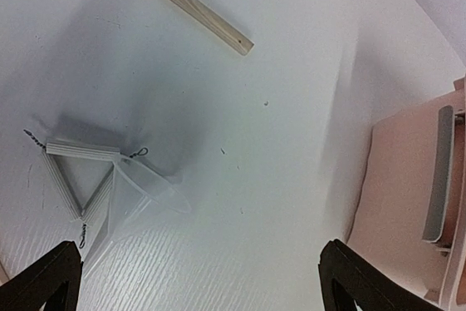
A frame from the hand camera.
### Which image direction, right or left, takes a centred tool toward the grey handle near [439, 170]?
Right

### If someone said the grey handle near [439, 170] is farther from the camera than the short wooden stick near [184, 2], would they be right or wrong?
Wrong

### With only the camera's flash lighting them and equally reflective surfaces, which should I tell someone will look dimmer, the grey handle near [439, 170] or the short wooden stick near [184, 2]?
The short wooden stick

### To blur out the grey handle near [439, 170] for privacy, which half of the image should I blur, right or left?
Right

